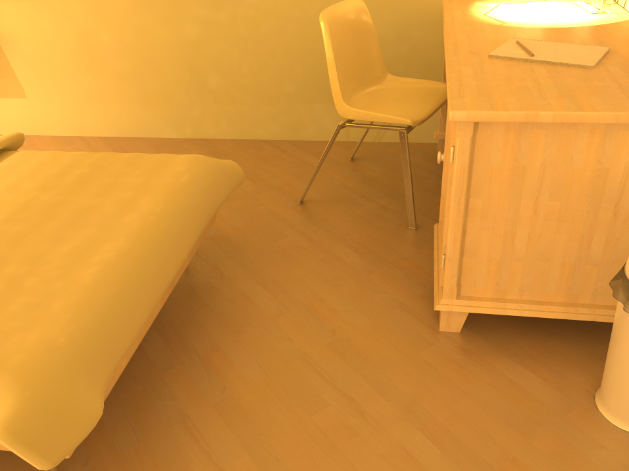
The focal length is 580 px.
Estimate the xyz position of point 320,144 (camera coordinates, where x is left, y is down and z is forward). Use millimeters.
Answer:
(-29, -486, 3107)

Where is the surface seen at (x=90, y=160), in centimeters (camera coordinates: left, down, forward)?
(77, -26, 201)

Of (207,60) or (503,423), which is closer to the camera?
(503,423)

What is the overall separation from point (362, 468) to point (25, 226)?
112cm

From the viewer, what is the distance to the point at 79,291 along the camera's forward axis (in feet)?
4.44

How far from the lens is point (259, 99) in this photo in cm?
308

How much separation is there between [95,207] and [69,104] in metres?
1.86

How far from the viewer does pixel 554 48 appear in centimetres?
180

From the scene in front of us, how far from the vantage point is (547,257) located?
5.36 ft

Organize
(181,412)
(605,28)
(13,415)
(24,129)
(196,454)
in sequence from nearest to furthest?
(13,415) < (196,454) < (181,412) < (605,28) < (24,129)

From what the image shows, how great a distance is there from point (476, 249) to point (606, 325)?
0.52m

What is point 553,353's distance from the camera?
1.71 meters

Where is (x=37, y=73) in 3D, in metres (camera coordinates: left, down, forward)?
(1.53, -0.90, 3.22)

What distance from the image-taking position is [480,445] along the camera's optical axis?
1.45 m

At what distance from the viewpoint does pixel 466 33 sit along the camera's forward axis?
6.73 ft

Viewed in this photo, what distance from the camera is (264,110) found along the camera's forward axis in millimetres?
3107

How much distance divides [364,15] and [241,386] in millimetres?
1600

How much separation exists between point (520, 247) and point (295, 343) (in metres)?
0.72

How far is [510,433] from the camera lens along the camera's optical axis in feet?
4.83

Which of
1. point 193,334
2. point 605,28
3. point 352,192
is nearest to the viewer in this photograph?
point 193,334

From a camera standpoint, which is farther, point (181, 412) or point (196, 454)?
point (181, 412)

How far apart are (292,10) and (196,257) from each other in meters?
1.35

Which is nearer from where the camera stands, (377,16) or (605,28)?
(605,28)
